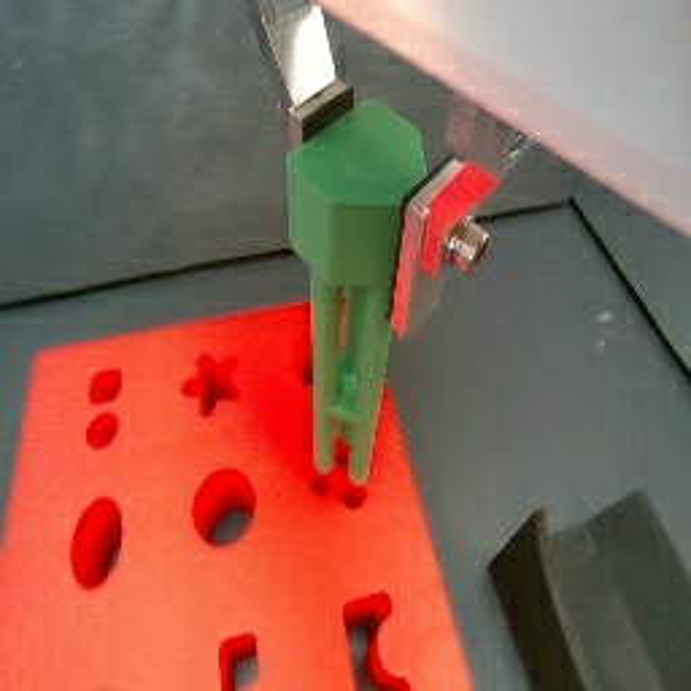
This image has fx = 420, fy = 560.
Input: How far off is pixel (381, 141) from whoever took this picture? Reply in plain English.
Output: Along the camera's viewing axis, pixel (381, 141) is 13.0 cm out.
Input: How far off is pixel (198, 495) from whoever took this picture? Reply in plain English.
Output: Along the camera's viewing axis, pixel (198, 495) is 24.6 cm out.
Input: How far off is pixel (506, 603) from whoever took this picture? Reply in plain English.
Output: Along the camera's viewing axis, pixel (506, 603) is 26.7 cm out.
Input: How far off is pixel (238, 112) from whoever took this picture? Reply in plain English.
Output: Along the camera's viewing axis, pixel (238, 112) is 37.2 cm out.
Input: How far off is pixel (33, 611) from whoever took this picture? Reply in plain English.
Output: Along the camera's viewing axis, pixel (33, 611) is 21.0 cm out.
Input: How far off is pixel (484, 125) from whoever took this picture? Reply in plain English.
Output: Along the camera's viewing axis, pixel (484, 125) is 9.3 cm out.
